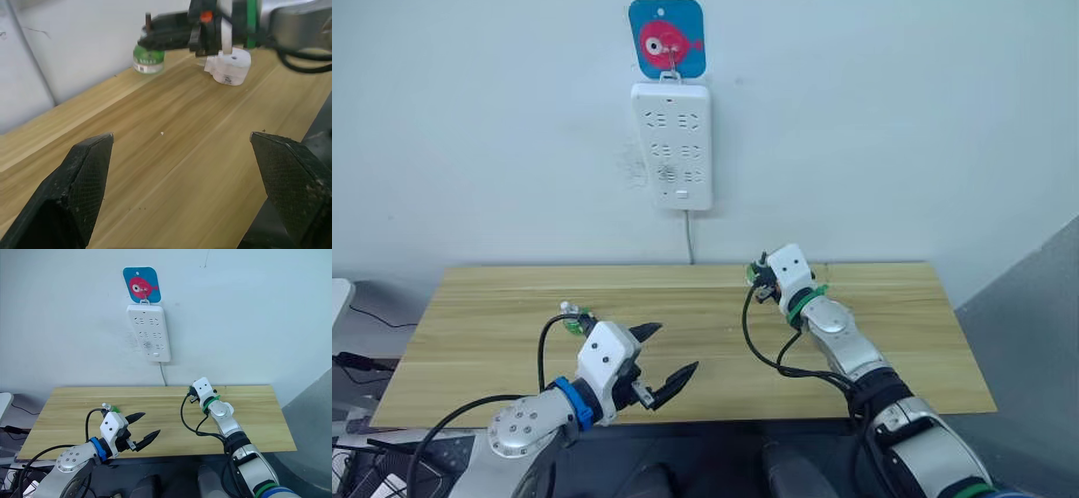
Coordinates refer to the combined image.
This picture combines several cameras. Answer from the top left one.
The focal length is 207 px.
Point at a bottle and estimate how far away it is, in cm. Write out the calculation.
Pixel: (149, 58)
Endpoints: (132, 56), (163, 65)
Span in pixels = sqrt((163 - 132)^2 + (65 - 56)^2) = 32 px
Real span ≈ 5.1 cm
Depth = focal length * real span / span in pixels = 207 * 5.1 / 32 = 33.0 cm
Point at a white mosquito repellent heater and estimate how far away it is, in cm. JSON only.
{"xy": [231, 68], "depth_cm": 34.9}
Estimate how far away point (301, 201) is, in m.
0.067
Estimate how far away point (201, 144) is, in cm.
28.0
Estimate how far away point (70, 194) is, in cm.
6.0
